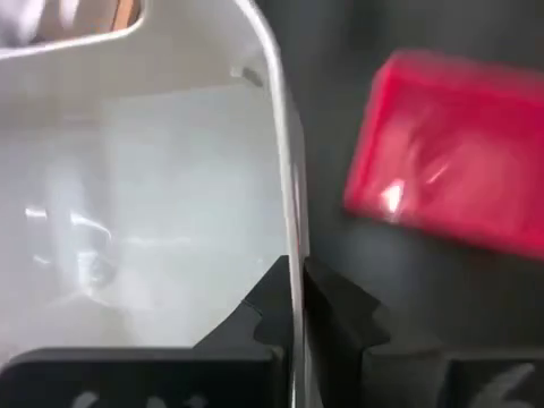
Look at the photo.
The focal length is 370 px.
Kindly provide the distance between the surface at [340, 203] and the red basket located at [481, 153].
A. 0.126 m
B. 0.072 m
A
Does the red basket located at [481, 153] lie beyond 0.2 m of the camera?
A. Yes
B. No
A
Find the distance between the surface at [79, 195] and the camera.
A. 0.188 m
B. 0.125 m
A
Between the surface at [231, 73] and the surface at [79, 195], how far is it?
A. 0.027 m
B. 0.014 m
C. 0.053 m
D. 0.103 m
D
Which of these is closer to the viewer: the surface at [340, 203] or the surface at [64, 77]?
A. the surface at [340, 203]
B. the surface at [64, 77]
B
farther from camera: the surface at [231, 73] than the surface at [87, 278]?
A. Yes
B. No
B
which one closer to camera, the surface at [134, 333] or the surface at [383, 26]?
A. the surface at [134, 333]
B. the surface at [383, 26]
A
